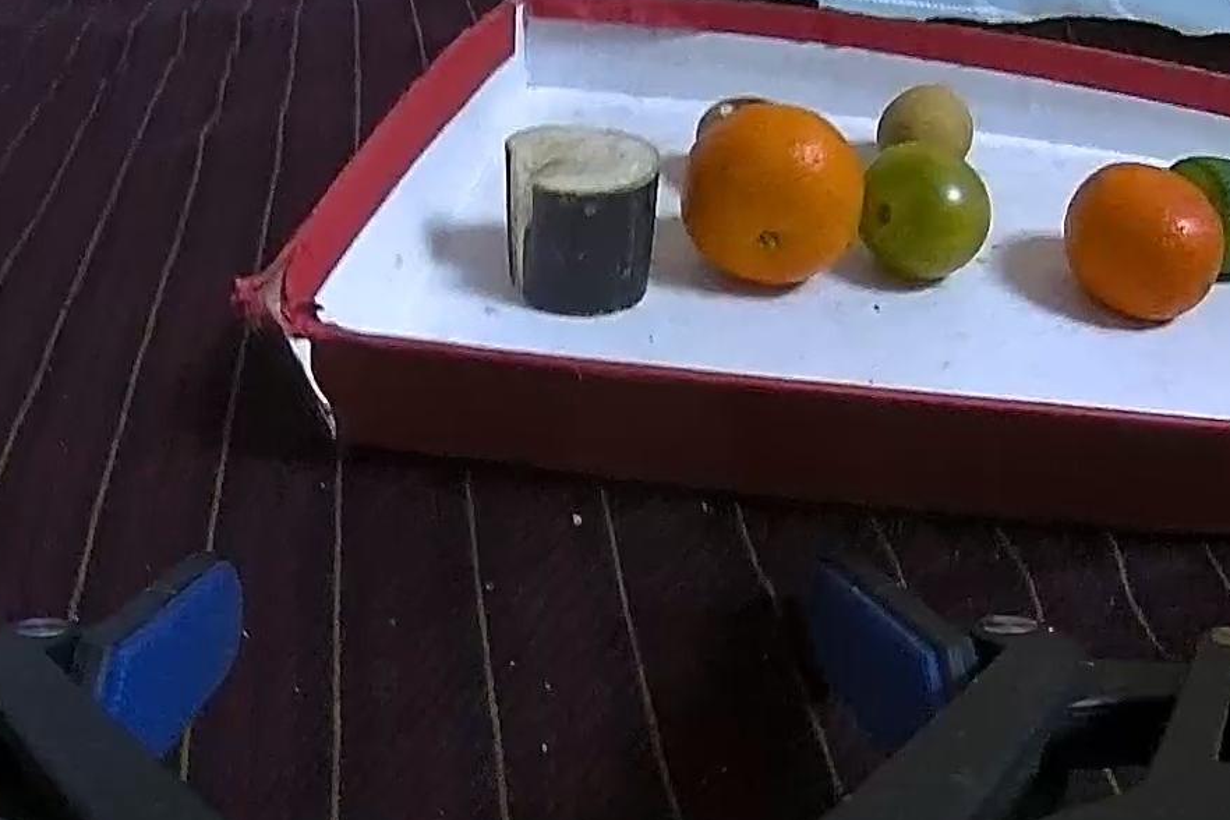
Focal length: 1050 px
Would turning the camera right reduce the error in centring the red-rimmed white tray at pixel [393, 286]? no
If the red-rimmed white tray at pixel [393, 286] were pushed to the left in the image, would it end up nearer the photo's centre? no
